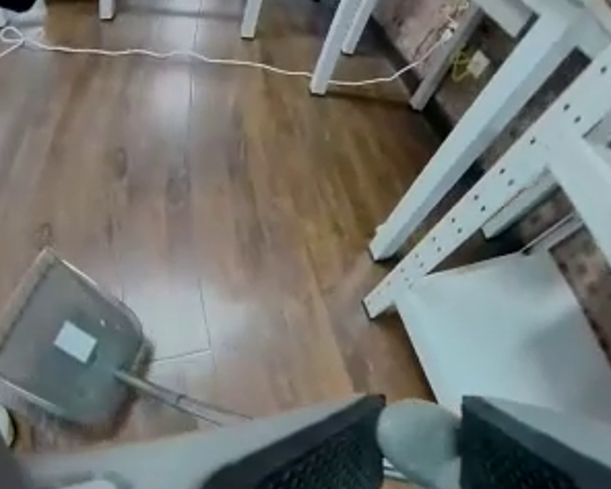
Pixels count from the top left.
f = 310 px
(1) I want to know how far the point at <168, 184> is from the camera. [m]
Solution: roughly 0.83 meters
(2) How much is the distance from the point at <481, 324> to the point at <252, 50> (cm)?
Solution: roughly 133 centimeters
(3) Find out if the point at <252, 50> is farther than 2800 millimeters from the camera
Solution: no
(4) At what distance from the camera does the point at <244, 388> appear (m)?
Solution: roughly 0.62 meters
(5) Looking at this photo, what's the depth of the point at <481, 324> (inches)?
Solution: roughly 23 inches
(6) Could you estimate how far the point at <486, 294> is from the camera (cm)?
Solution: roughly 64 centimeters
